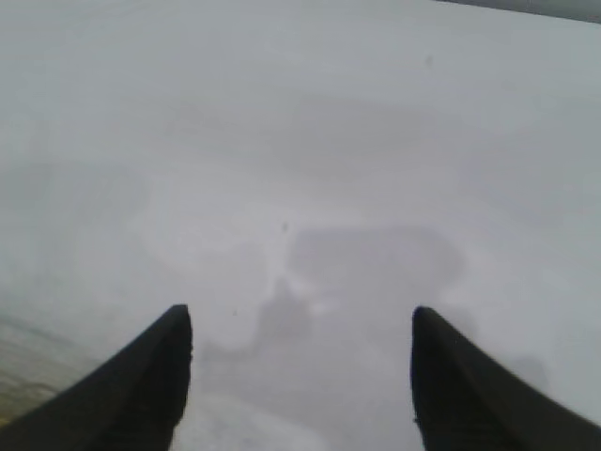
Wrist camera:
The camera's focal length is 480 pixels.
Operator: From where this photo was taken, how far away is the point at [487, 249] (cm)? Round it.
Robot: 26
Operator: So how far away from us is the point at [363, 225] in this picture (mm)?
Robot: 267
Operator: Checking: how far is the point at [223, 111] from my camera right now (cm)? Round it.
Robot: 30
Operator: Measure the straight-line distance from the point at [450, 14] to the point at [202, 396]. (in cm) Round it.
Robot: 26
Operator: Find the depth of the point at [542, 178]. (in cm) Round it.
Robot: 26
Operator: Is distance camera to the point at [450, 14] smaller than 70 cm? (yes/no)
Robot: Yes
